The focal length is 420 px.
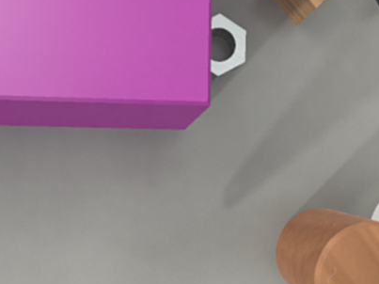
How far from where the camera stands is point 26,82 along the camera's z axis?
8.9 cm

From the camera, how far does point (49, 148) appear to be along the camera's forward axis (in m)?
0.156

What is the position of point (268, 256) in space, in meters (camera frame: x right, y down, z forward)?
(0.031, 0.045, 0.161)

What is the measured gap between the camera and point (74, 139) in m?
0.157

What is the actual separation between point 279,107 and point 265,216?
4.3 cm

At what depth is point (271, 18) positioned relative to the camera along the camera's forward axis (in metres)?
0.166

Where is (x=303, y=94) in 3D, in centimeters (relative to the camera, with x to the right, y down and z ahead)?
(4.5, -1.9, 16.6)

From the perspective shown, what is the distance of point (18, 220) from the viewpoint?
0.503 ft

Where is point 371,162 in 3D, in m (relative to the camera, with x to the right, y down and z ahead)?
(0.073, 0.008, 0.167)

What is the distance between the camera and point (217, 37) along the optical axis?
0.164m

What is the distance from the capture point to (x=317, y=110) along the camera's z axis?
0.545 feet

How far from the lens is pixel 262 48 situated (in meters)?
0.165

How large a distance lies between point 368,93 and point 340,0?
1.51 inches

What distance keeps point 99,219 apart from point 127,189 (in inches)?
0.60

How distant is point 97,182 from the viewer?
0.157 m
